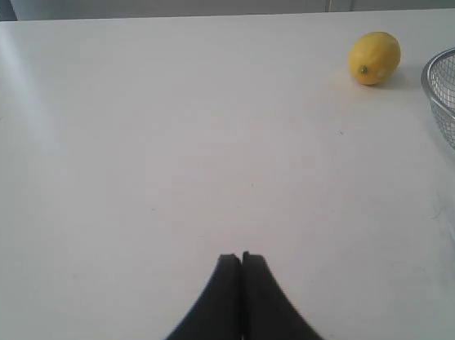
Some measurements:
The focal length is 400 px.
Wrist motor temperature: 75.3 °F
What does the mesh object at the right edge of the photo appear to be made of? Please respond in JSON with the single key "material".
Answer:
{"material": "metal"}
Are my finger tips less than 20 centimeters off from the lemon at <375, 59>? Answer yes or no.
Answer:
No.
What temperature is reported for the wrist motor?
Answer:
The reported wrist motor temperature is 75.3 °F.
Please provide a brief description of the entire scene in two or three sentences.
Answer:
A mostly empty, pale tabletop fills the view, with a lemon near the upper right and part of a round mesh object at the right edge. The dark tips of a gripper are visible at the bottom of the photo.
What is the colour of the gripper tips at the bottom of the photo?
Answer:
The gripper tips are black.
